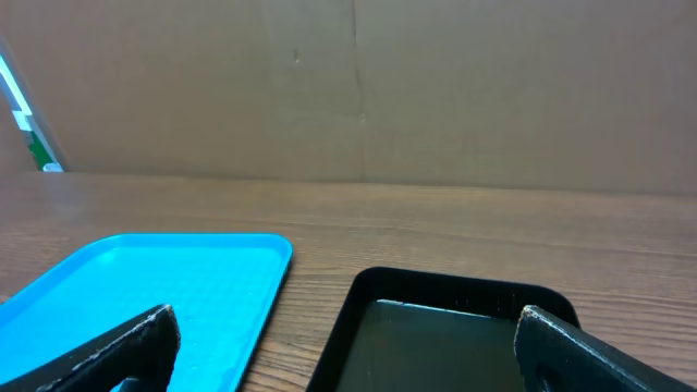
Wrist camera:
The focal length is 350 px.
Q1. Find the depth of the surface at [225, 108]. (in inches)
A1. 26.1 in

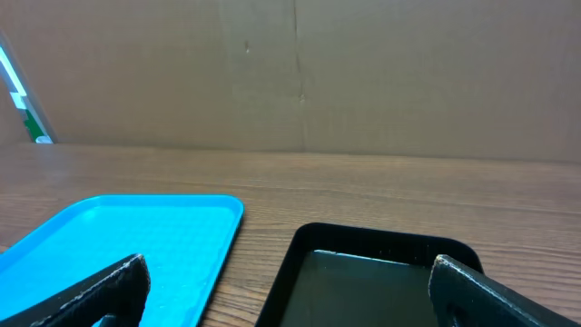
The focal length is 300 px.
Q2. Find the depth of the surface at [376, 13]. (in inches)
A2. 19.8 in

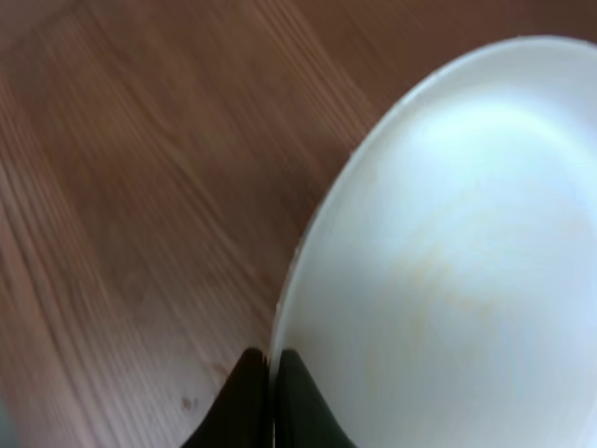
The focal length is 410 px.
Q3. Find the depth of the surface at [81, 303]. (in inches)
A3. 14.0 in

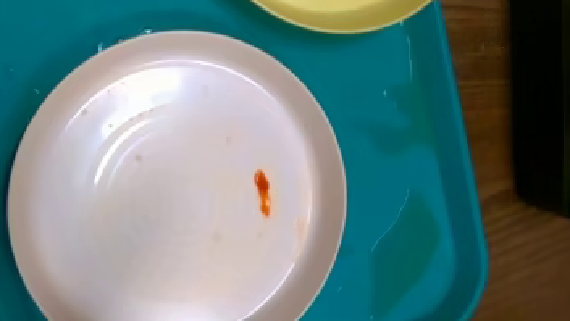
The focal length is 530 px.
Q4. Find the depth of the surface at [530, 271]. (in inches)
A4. 16.5 in

